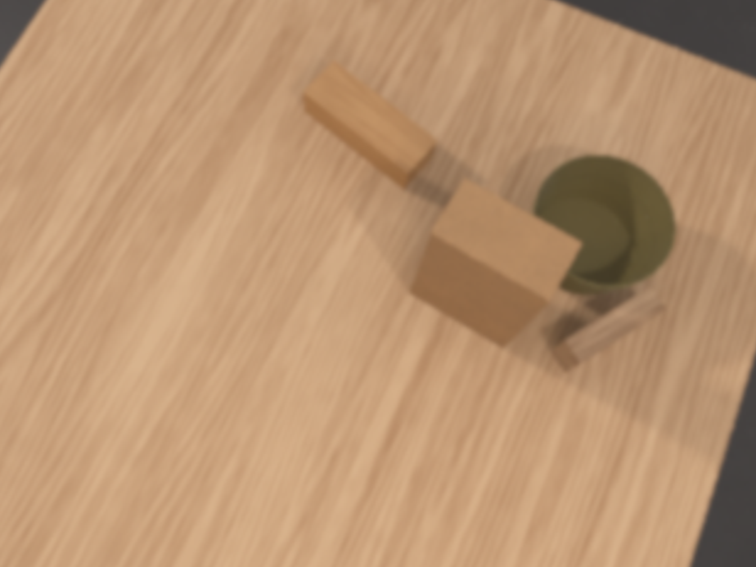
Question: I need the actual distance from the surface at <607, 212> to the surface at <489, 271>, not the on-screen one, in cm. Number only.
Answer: 23.7

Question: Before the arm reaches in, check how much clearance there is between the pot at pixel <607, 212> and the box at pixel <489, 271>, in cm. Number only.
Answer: 1.3

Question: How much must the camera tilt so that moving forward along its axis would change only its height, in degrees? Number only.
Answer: 16

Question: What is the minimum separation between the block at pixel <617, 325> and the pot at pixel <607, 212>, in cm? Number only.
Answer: 0.9

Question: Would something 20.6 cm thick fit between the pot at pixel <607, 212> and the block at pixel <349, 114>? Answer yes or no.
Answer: No

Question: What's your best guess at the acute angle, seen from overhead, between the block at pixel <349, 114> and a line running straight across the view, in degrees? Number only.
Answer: 40

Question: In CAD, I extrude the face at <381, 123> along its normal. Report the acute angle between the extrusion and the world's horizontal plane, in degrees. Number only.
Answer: 90

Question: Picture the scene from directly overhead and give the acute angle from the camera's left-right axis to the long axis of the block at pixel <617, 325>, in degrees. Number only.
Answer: 32

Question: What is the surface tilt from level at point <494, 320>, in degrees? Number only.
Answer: 90

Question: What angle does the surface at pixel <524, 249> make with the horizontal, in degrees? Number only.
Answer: 0

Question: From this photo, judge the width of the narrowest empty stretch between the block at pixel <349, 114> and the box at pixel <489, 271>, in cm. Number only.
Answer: 6.4

